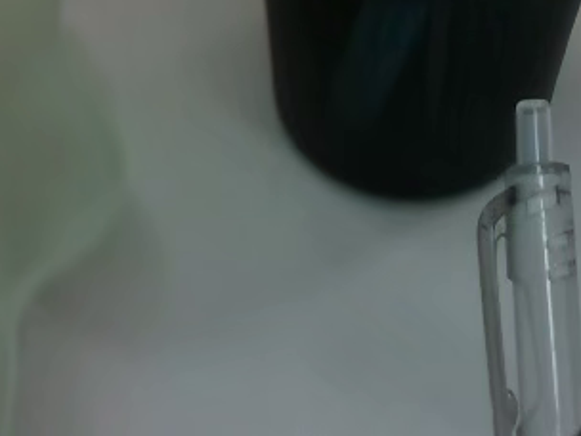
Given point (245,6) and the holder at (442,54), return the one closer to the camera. the holder at (442,54)
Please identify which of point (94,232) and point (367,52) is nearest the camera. point (367,52)
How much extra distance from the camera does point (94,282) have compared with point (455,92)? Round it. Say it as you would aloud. five centimetres
